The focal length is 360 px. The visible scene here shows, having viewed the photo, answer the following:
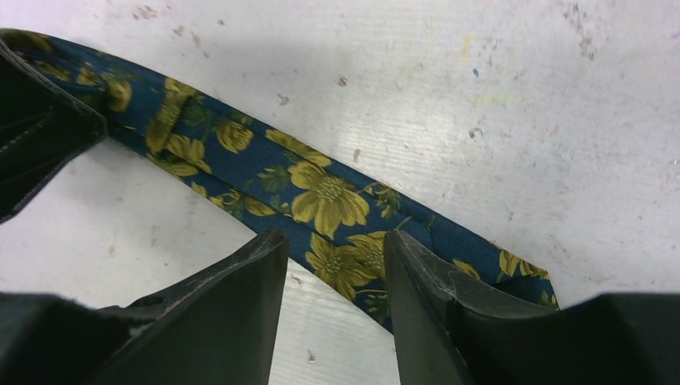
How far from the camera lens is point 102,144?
25.4 centimetres

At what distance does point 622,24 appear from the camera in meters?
0.165

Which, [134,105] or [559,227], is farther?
[134,105]

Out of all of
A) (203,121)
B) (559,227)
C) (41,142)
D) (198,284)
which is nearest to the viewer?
(198,284)

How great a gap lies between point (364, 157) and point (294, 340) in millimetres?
111

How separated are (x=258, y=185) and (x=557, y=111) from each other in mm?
158

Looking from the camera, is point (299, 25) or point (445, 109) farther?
point (299, 25)

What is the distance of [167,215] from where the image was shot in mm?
235

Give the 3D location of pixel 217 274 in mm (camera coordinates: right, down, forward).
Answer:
(-31, 21, 92)

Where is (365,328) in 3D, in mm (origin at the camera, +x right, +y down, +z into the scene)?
(14, 73, 194)

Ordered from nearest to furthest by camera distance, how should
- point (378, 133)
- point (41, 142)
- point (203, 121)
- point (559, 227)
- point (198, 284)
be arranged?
point (198, 284), point (41, 142), point (559, 227), point (378, 133), point (203, 121)

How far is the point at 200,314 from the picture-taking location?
0.062 m

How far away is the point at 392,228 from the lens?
0.185m

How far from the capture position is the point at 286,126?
213mm

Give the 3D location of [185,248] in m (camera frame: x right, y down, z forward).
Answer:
(-0.098, 0.036, 0.230)

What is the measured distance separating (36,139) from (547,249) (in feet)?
0.752

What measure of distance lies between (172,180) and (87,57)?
11.0 cm

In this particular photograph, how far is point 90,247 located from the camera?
254 mm

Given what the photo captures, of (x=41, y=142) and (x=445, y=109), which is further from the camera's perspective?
(x=445, y=109)

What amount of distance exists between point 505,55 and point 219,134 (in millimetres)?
163

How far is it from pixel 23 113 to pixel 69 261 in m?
0.164

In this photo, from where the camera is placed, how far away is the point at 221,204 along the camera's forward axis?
0.700 ft

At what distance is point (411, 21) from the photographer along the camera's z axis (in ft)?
0.637
